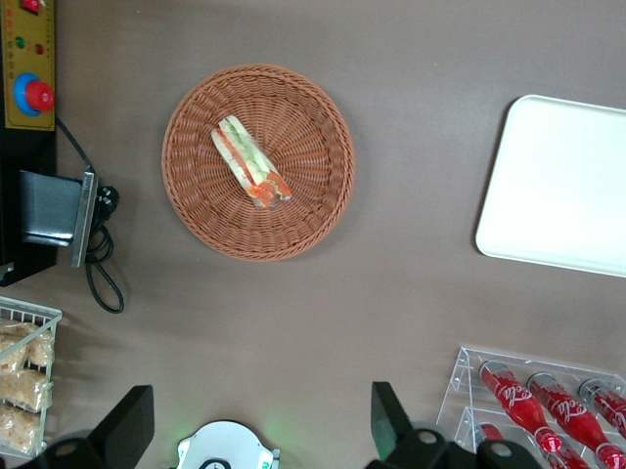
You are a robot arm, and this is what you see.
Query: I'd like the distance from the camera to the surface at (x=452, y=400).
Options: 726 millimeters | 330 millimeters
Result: 726 millimeters
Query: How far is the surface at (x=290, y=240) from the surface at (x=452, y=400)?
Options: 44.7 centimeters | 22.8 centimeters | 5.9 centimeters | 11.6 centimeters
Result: 44.7 centimeters
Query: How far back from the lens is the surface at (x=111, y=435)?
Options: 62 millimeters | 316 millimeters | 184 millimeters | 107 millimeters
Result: 107 millimeters
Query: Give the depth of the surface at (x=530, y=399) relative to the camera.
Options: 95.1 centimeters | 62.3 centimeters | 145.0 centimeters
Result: 62.3 centimeters
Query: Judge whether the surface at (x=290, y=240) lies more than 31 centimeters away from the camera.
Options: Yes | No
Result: Yes
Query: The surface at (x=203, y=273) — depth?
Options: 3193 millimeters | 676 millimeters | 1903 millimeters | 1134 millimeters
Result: 676 millimeters
